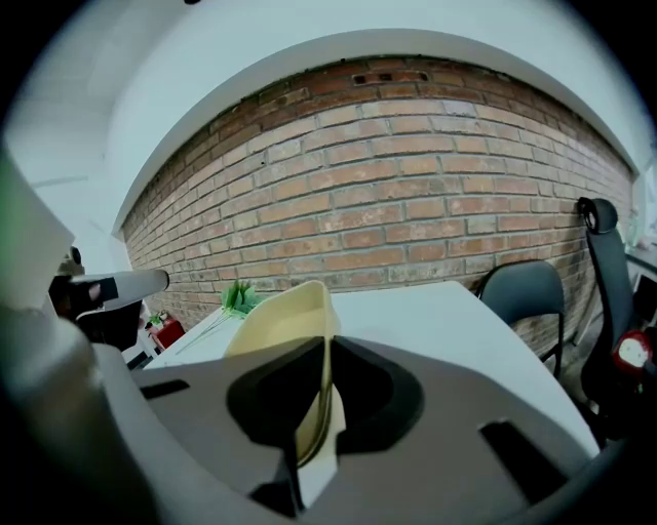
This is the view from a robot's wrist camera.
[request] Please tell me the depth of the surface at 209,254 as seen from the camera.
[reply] 55.5 centimetres
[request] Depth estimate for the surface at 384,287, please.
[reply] 43.8 centimetres
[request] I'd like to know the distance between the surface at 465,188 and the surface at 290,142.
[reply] 50.3 centimetres
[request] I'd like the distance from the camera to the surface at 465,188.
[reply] 31.2 centimetres
